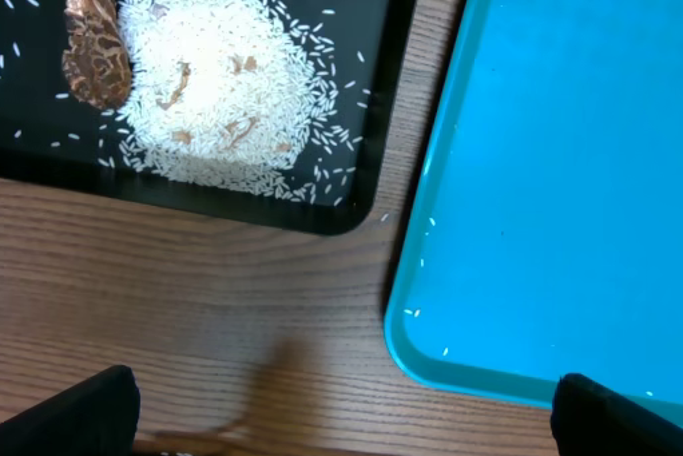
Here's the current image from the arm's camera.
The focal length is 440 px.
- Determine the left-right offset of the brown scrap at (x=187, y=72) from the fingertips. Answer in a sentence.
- To line the gripper up with the brown scrap at (x=187, y=72), it needs to move 3.6 inches left.
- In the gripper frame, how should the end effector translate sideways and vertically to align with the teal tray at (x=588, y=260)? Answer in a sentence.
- To line the gripper up with the teal tray at (x=588, y=260) in its own frame, it should move 6.5 inches right and 2.8 inches down.
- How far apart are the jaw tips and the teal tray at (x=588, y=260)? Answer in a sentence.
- The teal tray is located 10.2 inches from the end effector's fingertips.
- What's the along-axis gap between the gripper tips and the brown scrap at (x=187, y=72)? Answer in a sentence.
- Only counting the approach direction, the brown scrap at (x=187, y=72) is forward of the fingertip plane by 7.6 inches.
